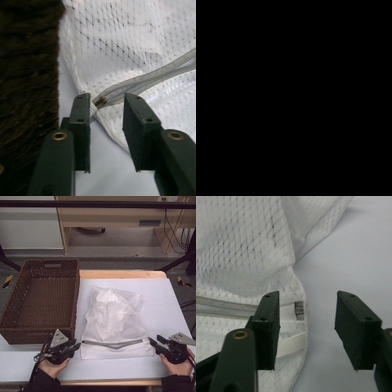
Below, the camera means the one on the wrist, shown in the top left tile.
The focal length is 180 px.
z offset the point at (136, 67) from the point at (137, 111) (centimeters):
9.3
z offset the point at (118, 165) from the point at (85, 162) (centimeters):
5.6
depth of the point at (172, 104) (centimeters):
17.5
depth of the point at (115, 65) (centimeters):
16.6
